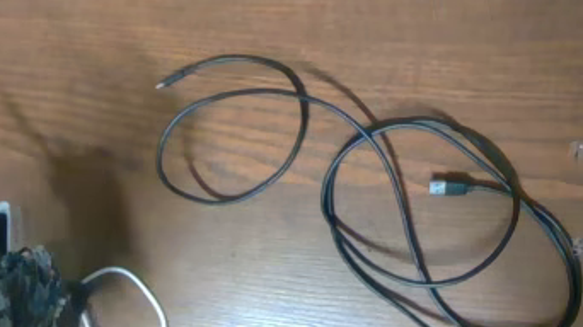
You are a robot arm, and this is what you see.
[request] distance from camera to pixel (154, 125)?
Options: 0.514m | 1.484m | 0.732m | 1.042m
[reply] 0.514m
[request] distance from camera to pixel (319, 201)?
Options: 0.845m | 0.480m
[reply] 0.480m
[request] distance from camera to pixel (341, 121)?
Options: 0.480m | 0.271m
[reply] 0.480m
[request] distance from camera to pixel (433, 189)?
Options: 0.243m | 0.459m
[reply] 0.459m
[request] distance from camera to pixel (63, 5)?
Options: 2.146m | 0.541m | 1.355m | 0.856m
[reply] 0.541m
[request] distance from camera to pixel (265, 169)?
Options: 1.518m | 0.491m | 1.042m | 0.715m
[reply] 0.491m
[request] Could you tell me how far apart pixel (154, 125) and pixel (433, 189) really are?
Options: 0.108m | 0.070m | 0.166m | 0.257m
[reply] 0.257m
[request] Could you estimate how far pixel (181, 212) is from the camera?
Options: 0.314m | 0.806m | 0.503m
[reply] 0.503m
